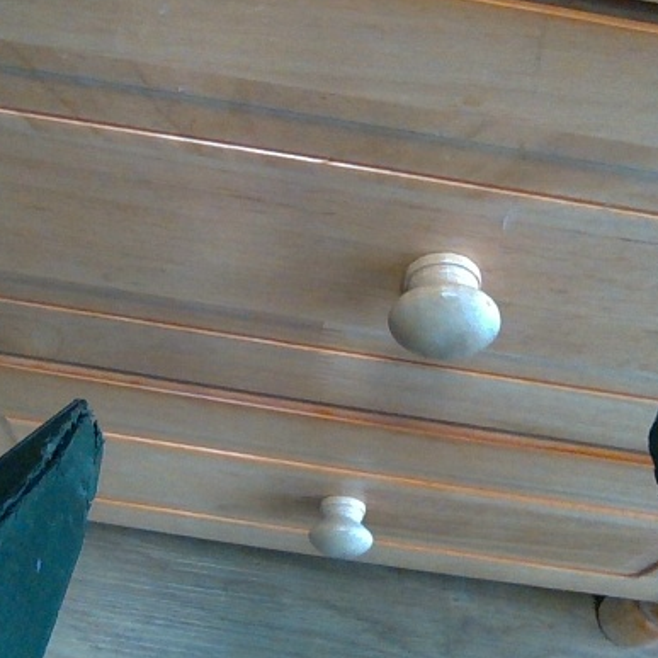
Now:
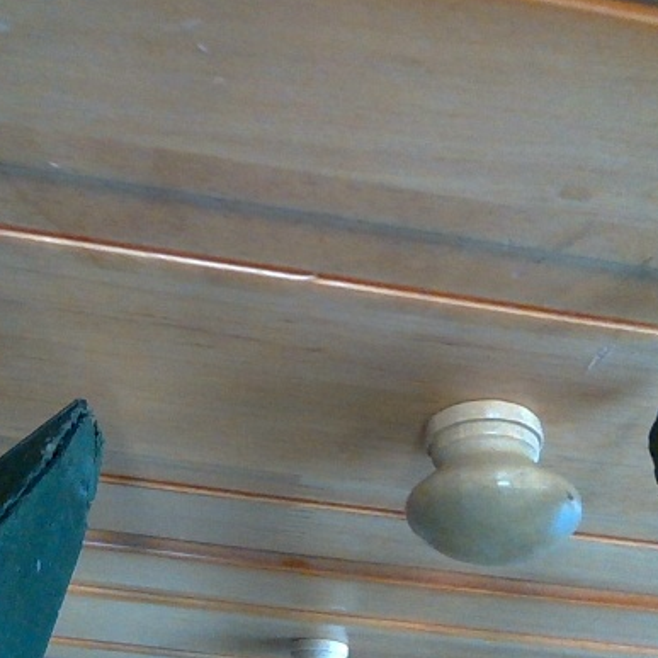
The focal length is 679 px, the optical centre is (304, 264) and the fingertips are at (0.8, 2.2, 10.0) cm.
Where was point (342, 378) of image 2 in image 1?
[347, 235]
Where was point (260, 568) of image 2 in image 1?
[295, 415]
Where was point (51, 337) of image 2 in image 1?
[166, 207]
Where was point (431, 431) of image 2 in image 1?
[407, 276]
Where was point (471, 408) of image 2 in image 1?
[432, 257]
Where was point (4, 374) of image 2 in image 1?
[132, 238]
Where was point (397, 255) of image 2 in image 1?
[375, 145]
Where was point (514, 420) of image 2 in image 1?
[459, 264]
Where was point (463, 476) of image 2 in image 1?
[420, 290]
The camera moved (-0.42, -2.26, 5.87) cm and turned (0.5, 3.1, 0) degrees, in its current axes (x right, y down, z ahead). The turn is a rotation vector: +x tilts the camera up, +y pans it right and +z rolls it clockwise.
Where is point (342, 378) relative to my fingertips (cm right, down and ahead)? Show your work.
In image 1: (347, 235)
Lens distortion: small
With the camera's turn undone = (347, 235) rotated by (-0.5, -3.1, 0) degrees = (310, 241)
Disparity in y = 241 − 378 = -137 px
Pixels from centre = 241 − 264 = -23 px
Depth = (focal length × move down − pixels from centre × move ahead) / disparity = (679 × (-2.26) − (-23) × 5.87) / (-137) = (-1534.54 − (-135.01)) / (-137) = -1399.53 / (-137) = 10.2 cm
Right of the camera = (x − centre x) × depth / focal length = (342 − 304) × 10.2 / 679 = 0.6 cm
Down from the camera = (y − centre y) × depth / focal length = (378 − 264) × 10.2 / 679 = 1.7 cm
Offset = (right, down, depth) − fingertips = (0.6, 1.7, 10.2) − (0.8, 2.2, 10.0) = (-0.2, -0.5, 0.2) cm
Would closing now pinch that exact spot? yes
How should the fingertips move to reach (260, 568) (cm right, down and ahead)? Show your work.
In image 1: (295, 415)
Lens distortion: small
With the camera's turn undone = (295, 415) rotated by (-0.5, -3.1, 0) degrees = (258, 422)
Disparity in y = 422 − 568 = -146 px
Pixels from centre = 422 − 264 = 158 px
Depth = (focal length × move down − pixels from centre × move ahead) / disparity = (679 × (-2.26) − 158 × 5.87) / (-146) = (-1534.54 − 927.46) / (-146) = -2462 / (-146) = 16.9 cm
Right of the camera = (x − centre x) × depth / focal length = (260 − 304) × 16.9 / 679 = -1.1 cm
Down from the camera = (y − centre y) × depth / focal length = (568 − 264) × 16.9 / 679 = 7.6 cm
Offset = (right, down, depth) − fingertips = (-1.1, 7.6, 16.9) − (0.8, 2.2, 10.0) = (-1.9, 5.4, 6.9) cm
Would closing now pinch that exact spot? no
